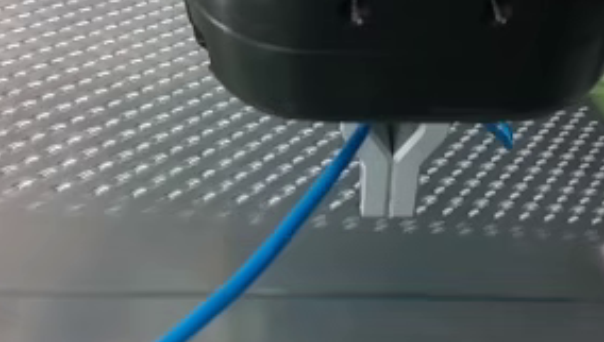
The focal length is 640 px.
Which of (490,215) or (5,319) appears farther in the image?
(490,215)

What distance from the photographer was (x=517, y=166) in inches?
19.15

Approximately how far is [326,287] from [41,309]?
143mm

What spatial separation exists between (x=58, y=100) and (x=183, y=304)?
0.17 metres

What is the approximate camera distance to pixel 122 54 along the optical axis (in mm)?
479

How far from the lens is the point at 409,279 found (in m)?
0.38

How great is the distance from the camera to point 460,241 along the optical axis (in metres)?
0.41

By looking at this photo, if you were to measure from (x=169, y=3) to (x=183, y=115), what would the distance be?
0.15 metres

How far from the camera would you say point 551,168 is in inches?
19.41

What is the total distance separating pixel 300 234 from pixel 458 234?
0.350 feet

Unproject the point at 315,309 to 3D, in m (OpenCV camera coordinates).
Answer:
(0.007, 0.074, 0.347)

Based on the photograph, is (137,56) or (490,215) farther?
(137,56)

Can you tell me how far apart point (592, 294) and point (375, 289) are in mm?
148

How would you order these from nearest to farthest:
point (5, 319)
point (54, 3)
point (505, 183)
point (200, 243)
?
1. point (5, 319)
2. point (200, 243)
3. point (505, 183)
4. point (54, 3)

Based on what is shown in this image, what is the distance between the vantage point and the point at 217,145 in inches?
16.92

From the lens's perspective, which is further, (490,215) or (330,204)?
(490,215)

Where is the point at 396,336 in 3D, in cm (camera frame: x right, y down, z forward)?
(5.1, 8.9, 34.5)

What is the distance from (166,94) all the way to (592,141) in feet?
1.15

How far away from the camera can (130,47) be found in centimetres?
48.7

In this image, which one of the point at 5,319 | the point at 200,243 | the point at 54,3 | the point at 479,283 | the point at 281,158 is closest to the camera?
the point at 5,319

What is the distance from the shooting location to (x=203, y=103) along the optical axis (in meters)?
0.46

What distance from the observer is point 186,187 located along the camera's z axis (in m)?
0.39

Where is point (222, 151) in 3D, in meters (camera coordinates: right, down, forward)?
(-0.052, -0.012, 0.423)
